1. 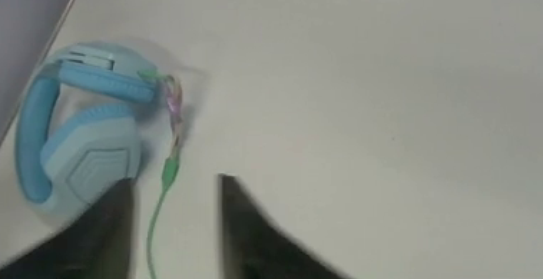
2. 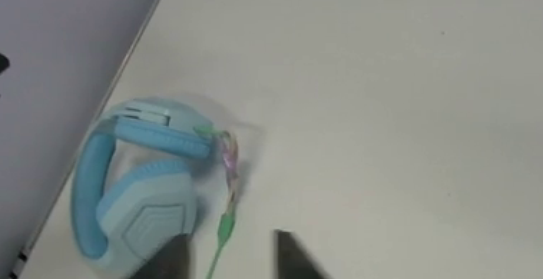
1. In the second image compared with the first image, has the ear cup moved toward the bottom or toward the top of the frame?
Toward the bottom
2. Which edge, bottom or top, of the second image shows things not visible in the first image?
Top
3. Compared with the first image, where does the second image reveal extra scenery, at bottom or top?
Top
